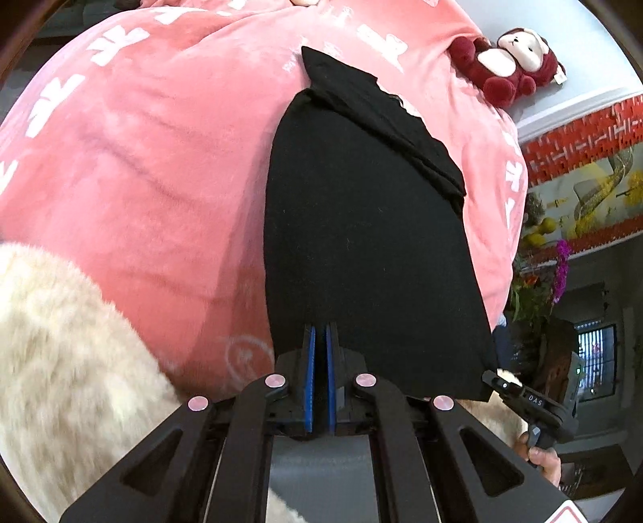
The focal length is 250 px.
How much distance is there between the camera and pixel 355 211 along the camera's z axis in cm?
24.4

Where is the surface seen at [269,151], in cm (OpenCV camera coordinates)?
(-5.3, -11.9, 22.5)

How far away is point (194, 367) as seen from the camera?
163 millimetres

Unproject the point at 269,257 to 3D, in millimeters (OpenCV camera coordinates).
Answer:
(-44, -10, 201)

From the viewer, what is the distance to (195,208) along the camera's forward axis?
178mm

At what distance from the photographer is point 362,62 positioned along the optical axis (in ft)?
1.360

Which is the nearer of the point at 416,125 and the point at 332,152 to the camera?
the point at 332,152

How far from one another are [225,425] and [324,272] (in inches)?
6.31

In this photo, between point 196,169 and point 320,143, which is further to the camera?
point 320,143

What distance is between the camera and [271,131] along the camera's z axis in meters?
0.229

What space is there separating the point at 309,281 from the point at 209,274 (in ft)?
0.266

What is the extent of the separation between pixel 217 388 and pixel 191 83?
0.319 m

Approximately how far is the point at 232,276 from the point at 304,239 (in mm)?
69

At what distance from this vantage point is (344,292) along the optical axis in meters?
0.217

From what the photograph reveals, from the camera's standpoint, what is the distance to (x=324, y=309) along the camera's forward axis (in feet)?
0.668

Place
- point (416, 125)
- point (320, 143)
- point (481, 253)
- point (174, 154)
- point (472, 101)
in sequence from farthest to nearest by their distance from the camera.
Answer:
point (472, 101) > point (481, 253) > point (416, 125) > point (320, 143) > point (174, 154)

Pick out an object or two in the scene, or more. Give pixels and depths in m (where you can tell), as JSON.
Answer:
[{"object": "red-and-cream plush monkey", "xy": [510, 60]}, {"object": "pink blanket", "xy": [141, 169], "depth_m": 0.157}, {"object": "black garment", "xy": [362, 225], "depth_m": 0.244}]

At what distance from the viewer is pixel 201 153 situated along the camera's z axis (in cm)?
18.7
